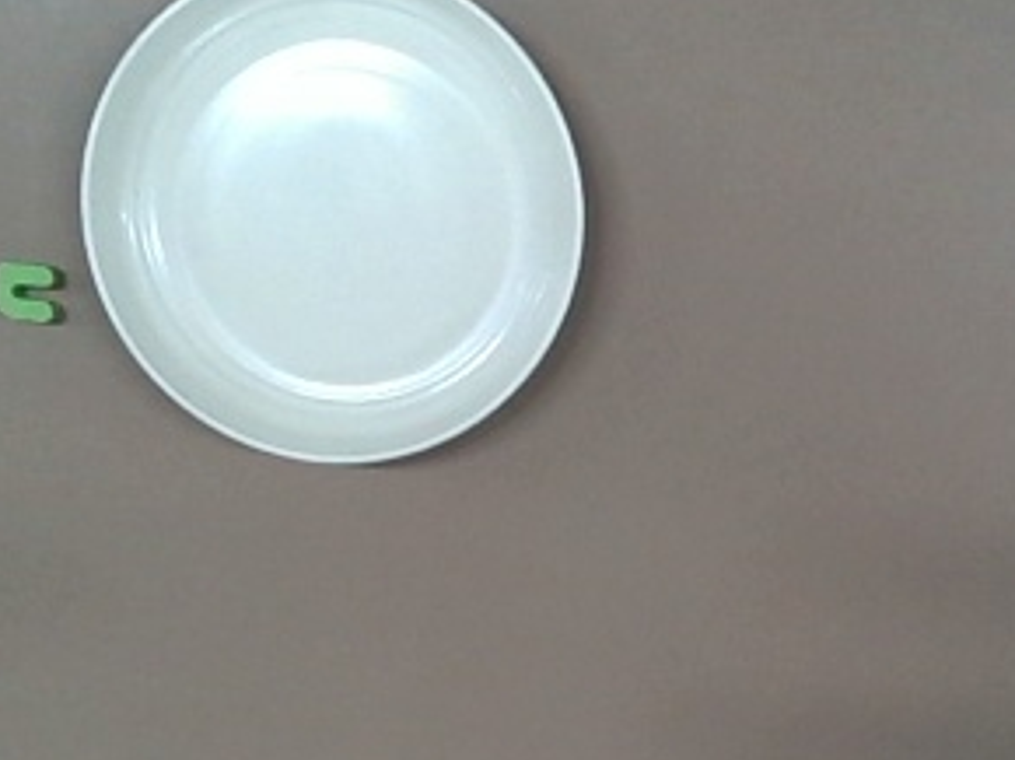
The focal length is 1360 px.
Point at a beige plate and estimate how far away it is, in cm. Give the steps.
Location: (334, 211)
Edges: (78, 208), (586, 208)
Apparent span = 586 - 78 = 508 px
Physical span ≈ 20.1 cm
Distance = focal length · physical span / apparent span = 1360 · 20.1 / 508 = 53.8 cm
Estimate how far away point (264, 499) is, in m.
0.584
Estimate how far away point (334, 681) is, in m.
0.601
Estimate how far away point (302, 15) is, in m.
0.532
